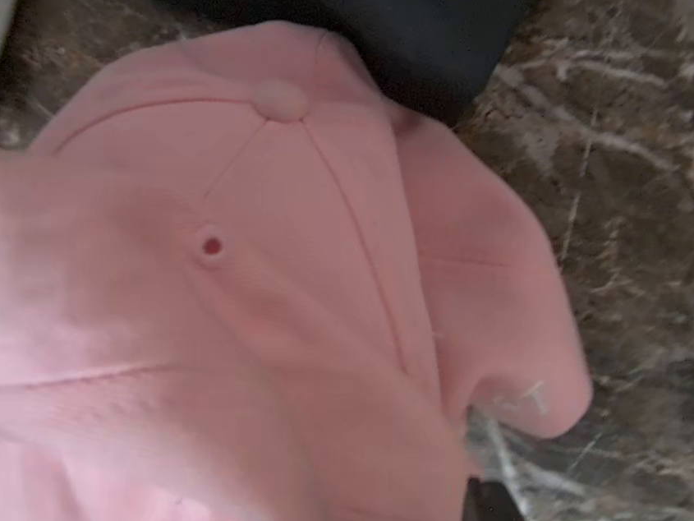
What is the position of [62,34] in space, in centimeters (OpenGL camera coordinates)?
(-12.2, 9.2, -24.0)

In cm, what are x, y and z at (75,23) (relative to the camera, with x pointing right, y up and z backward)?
(-11.6, 9.6, -23.8)

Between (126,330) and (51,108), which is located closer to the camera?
(126,330)

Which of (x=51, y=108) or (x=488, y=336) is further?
(x=51, y=108)

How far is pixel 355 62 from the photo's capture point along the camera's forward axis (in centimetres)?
16.8

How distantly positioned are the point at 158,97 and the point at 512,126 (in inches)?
4.49

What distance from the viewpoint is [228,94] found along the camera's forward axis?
0.482ft

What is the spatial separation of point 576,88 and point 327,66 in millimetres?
85

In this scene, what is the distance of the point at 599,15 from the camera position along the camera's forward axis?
17.3 centimetres

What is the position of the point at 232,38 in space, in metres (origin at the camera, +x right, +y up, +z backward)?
(-0.035, 0.064, -0.166)

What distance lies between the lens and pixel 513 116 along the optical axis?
18.4 centimetres

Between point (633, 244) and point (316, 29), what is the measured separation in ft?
0.403

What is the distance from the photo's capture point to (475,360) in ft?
0.517

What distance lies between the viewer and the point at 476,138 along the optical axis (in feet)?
0.620

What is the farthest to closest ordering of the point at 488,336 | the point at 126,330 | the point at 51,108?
the point at 51,108, the point at 488,336, the point at 126,330

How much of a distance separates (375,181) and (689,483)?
5.41 inches

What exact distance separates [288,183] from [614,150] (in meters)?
0.112

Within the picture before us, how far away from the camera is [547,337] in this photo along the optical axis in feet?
0.522

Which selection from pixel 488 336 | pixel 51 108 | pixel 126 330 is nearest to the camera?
pixel 126 330

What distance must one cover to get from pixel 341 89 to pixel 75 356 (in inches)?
4.01

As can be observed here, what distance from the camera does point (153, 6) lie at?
0.739ft

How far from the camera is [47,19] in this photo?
0.242 metres
